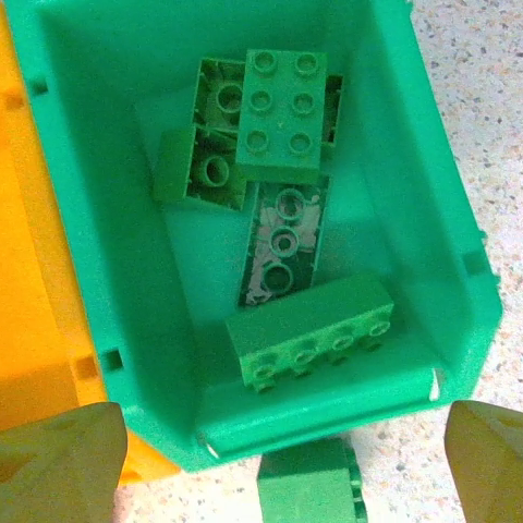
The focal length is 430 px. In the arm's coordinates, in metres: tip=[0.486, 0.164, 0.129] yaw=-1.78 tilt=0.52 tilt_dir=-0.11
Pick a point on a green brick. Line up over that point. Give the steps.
Green brick: at (282, 337)
Where the gripper would land: (294, 366)
Offset right in the picture ≈ -0.003 m
Offset up in the picture ≈ 0.012 m
Picture right, in the arm's axes = (cos(yaw), sin(yaw)) = (cos(-1.78), sin(-1.78)) = (-0.208, -0.978)
Picture up, in the arm's axes = (-sin(yaw), cos(yaw)) = (0.978, -0.208)
Move = offset right × picture right + offset up × picture up = -0.003 × (-0.208, -0.978) + 0.012 × (0.978, -0.208) = (0.012, 0.000) m
New position = tip + move = (0.486, 0.164) + (0.012, 0.000) = (0.498, 0.164) m
Length of the move = √(0.012² + 0.000²) = 0.012 m
Lined up to begin with (within 0.02 m)? 0.012 < 0.02, so yes
